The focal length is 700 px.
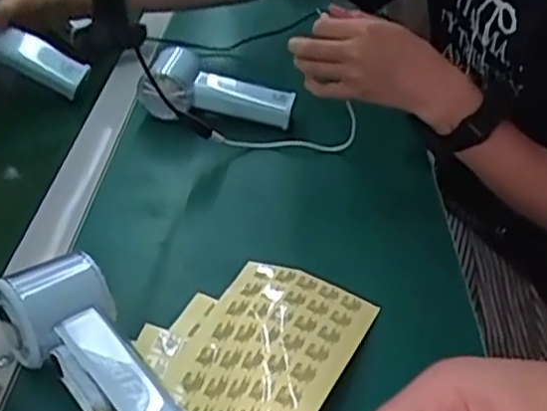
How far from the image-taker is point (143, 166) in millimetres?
646

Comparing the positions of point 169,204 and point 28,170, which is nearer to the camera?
point 169,204

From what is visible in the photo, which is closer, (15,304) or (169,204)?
(15,304)

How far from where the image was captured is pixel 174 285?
0.517 m

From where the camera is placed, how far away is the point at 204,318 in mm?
472

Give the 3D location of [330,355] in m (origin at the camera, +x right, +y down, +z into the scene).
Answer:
(0.035, 0.093, 0.434)

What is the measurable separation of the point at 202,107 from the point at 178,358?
0.981 feet

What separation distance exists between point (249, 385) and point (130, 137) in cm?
34.5

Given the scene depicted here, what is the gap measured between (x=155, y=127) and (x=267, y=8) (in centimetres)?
32.1

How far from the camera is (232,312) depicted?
47.2 cm

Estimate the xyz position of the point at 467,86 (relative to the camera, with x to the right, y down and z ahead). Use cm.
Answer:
(16.5, -10.1, 59.3)

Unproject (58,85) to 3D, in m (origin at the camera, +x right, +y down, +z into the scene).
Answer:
(-0.223, -0.125, 0.716)

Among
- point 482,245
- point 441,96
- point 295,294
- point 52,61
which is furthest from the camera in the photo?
point 482,245

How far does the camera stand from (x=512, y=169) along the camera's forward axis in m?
0.630

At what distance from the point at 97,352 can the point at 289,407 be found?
11.5 centimetres

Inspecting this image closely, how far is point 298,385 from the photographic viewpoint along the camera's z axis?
1.330 feet

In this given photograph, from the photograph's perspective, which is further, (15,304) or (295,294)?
(295,294)

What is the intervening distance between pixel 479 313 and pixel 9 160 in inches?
21.39

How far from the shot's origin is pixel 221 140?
25.04 inches

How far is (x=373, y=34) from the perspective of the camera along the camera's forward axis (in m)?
0.573

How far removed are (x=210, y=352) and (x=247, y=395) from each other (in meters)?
0.054

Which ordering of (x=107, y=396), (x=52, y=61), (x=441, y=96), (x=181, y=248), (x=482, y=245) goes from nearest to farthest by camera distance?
(x=107, y=396), (x=181, y=248), (x=441, y=96), (x=52, y=61), (x=482, y=245)

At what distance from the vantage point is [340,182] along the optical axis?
655 millimetres
